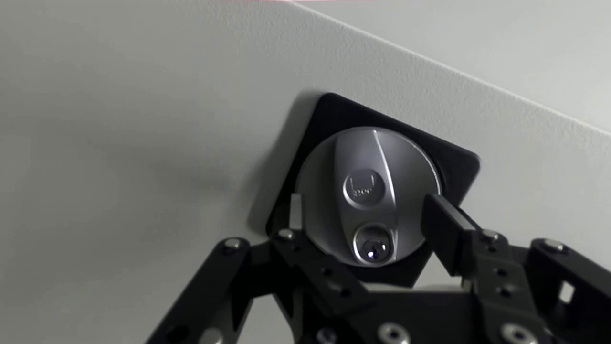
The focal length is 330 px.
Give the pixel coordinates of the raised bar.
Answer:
[360, 153]

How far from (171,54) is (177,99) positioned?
26 mm

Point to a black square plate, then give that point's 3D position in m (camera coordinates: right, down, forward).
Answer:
(330, 114), at (0.017, -0.032, 0.186)

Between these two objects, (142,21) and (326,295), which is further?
(142,21)

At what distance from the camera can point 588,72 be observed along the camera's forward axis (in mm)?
170

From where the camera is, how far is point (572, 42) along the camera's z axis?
0.554 ft

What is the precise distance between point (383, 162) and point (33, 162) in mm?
225

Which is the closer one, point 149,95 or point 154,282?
point 149,95

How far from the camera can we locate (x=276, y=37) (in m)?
0.19

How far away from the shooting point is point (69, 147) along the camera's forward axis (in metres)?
0.21

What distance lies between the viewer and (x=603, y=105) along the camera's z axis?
172 millimetres

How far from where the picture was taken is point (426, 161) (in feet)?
0.59

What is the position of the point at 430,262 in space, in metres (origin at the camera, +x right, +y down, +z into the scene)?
(0.078, 0.054, 0.195)

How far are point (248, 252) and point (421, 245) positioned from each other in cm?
11.4

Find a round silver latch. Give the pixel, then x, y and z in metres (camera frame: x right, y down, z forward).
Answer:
(416, 165), at (0.064, -0.004, 0.179)

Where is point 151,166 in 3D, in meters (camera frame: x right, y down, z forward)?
(-0.095, -0.004, 0.207)

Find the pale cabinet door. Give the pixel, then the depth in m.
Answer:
(143, 123), 0.203 m

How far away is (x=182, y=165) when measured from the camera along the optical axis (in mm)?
205

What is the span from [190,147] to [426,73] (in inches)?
5.69

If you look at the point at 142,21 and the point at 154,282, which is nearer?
the point at 142,21

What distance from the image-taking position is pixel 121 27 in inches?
7.68
